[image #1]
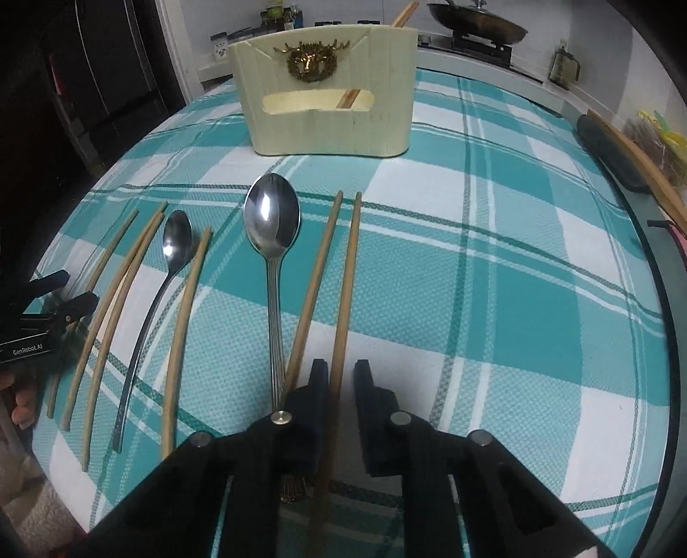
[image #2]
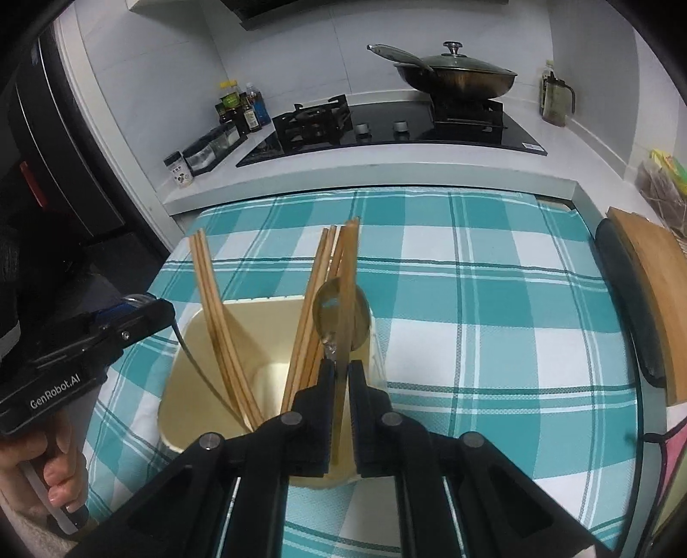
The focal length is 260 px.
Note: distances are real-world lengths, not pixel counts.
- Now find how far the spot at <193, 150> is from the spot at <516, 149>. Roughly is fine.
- 85 centimetres
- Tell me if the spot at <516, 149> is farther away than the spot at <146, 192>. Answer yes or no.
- No
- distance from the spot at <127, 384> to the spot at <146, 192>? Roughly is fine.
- 54 centimetres
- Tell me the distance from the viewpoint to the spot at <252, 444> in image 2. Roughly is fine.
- 6 centimetres
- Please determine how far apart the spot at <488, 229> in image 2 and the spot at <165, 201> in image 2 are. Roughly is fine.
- 82 centimetres
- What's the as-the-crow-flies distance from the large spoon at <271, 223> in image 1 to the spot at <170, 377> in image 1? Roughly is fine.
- 11 centimetres
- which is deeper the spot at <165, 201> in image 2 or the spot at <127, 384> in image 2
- The spot at <165, 201> in image 2
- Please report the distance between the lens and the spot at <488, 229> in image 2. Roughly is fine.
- 36 centimetres
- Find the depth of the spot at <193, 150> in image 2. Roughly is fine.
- 61 centimetres
